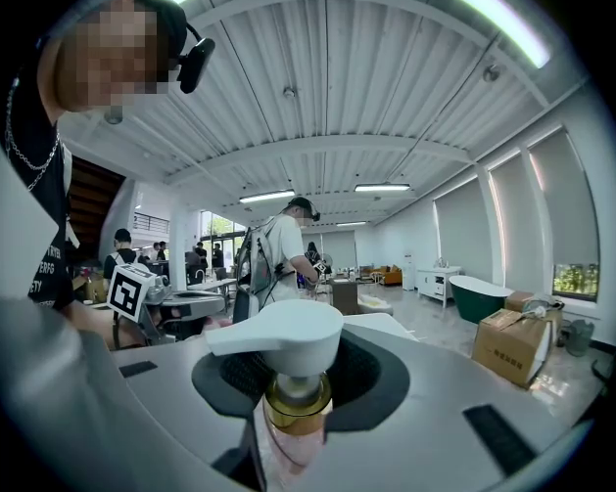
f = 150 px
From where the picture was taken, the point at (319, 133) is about 68 in away.
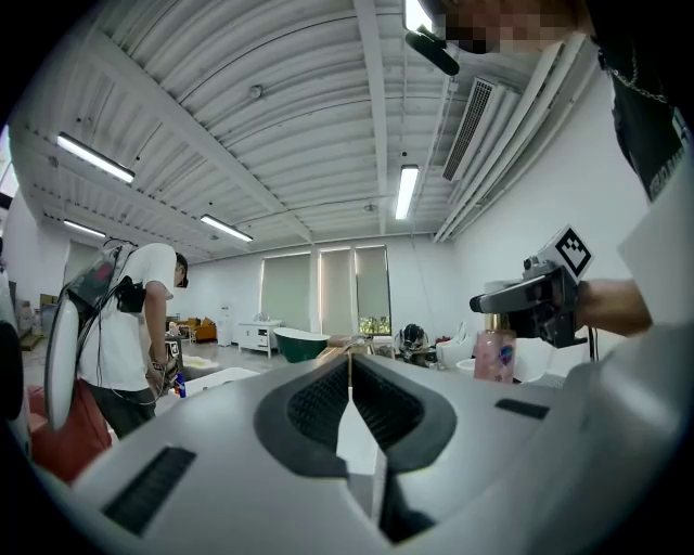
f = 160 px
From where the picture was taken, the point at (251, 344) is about 134 in away.
